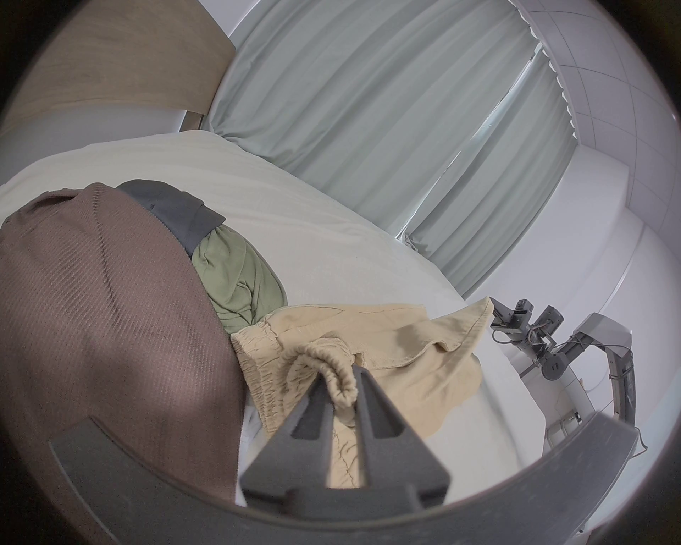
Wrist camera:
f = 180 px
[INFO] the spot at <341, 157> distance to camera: 95cm
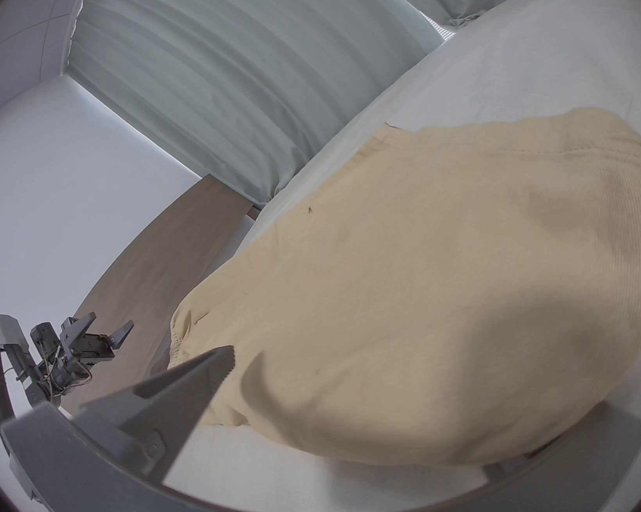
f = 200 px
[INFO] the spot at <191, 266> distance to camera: 92cm
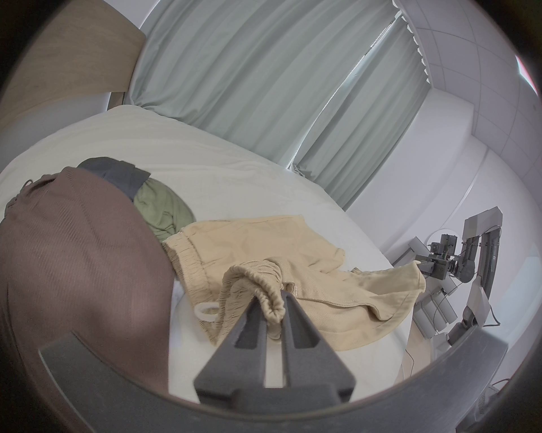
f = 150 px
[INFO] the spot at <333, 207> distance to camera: 116cm
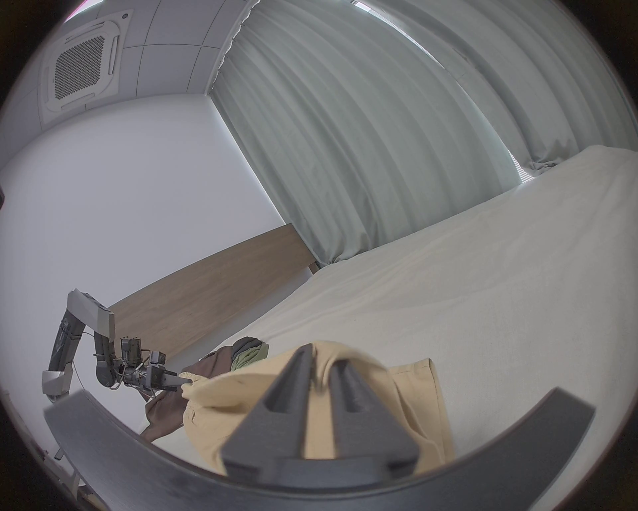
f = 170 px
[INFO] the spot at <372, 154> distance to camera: 86cm
